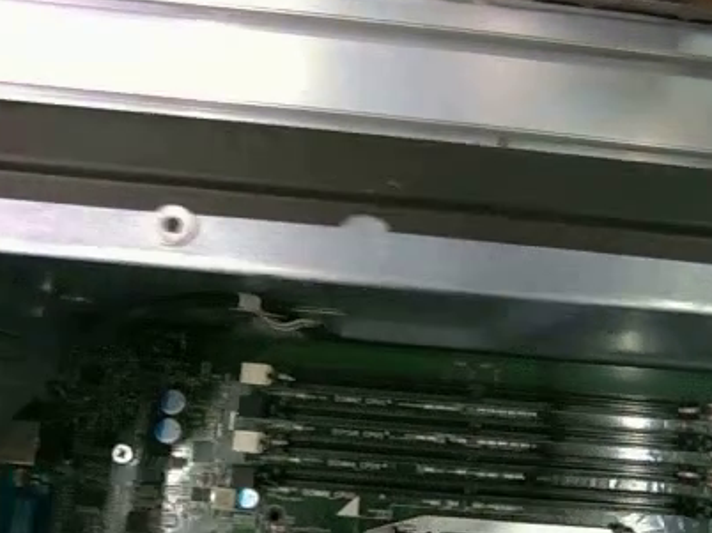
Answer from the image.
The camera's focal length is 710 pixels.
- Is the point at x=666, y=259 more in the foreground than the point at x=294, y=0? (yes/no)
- yes
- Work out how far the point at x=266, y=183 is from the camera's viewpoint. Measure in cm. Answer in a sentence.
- The picture puts the point at x=266, y=183 at a depth of 8.6 cm.
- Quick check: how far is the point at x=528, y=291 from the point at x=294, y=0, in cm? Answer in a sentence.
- The point at x=528, y=291 and the point at x=294, y=0 are 22.8 cm apart.
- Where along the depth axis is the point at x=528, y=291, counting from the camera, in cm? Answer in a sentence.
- The point at x=528, y=291 has a depth from the camera of 8.5 cm.
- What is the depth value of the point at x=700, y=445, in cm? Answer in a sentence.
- The point at x=700, y=445 has a depth from the camera of 21.8 cm.
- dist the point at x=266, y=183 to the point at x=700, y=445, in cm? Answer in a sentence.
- The vector from the point at x=266, y=183 to the point at x=700, y=445 has a length of 19.2 cm.
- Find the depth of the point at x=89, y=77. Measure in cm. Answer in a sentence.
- In this image, the depth of the point at x=89, y=77 is roughly 26.8 cm.
